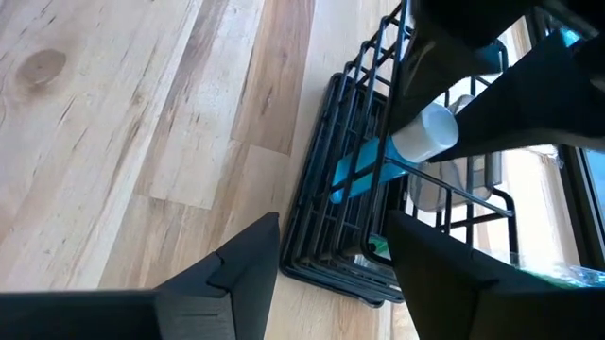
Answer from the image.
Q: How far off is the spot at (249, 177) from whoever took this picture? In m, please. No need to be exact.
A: The spot at (249, 177) has a depth from the camera of 0.20 m.
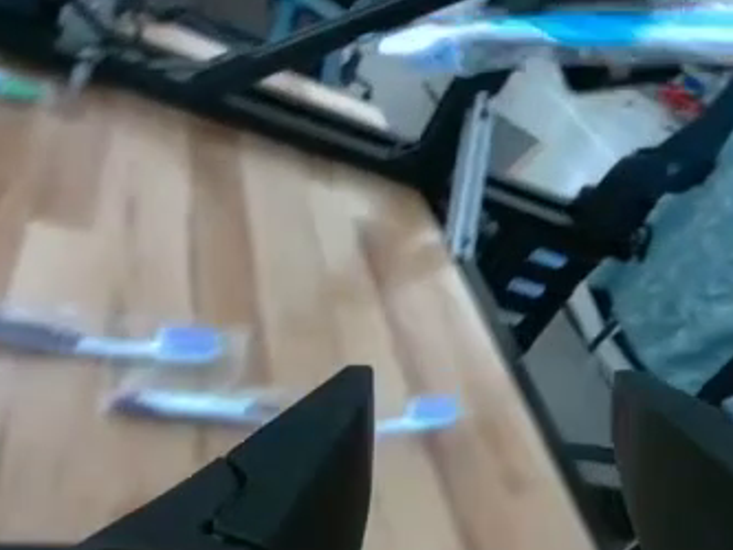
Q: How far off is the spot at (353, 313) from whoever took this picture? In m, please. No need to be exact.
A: The spot at (353, 313) has a depth from the camera of 0.47 m.
